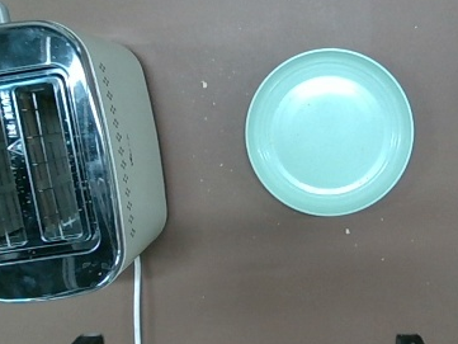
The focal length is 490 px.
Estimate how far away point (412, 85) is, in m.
0.599
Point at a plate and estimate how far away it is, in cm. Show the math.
Location: (331, 122)
Edge pixels: (245, 132), (414, 132)
Size in the image = 414 - 245 = 169 px
Real size ≈ 20.0 cm
Depth = focal length × real size / size in the image = 490 × 20.0 / 169 = 58.0 cm
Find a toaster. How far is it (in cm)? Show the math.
Location: (41, 121)
Edge pixels: (20, 22), (77, 293)
Size in the image = √((77 - 20)² + (293 - 22)²) = 277 px
Real size ≈ 24.2 cm
Depth = focal length × real size / size in the image = 490 × 24.2 / 277 = 42.8 cm
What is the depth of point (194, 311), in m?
0.634
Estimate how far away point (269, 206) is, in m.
0.618
